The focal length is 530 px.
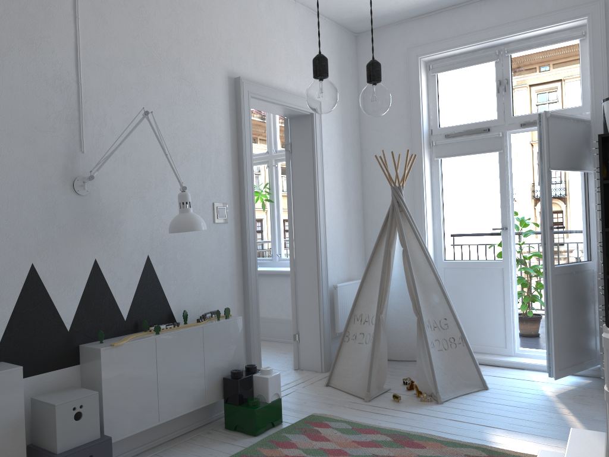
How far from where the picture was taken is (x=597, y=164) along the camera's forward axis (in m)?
3.71

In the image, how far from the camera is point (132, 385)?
2587 mm

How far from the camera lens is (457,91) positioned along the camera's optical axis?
4.45 m

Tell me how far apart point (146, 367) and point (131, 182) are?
97cm

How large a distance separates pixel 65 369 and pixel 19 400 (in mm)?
349

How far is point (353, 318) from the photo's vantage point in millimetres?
3890

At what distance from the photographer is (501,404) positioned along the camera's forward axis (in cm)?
330

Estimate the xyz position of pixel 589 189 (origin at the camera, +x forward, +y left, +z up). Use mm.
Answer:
(3835, -2074, 315)

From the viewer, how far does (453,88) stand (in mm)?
4475

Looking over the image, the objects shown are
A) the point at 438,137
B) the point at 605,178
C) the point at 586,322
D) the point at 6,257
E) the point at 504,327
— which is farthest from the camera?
the point at 438,137

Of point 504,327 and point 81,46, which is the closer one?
point 81,46

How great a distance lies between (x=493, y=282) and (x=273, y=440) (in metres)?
2.37

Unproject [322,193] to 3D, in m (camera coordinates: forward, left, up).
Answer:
(4.23, -0.15, 0.31)

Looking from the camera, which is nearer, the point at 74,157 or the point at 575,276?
the point at 74,157

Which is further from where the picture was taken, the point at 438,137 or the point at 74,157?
the point at 438,137

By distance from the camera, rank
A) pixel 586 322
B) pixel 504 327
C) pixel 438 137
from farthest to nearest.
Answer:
pixel 438 137 → pixel 504 327 → pixel 586 322

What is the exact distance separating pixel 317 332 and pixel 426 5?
2786mm

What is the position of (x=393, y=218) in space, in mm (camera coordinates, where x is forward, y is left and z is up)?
(3895, -657, 104)

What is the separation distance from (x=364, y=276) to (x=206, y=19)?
2061 mm

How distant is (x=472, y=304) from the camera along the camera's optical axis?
4419 millimetres

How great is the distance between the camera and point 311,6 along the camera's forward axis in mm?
4214

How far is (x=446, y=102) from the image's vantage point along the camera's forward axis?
4514 mm

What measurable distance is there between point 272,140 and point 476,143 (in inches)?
92.9
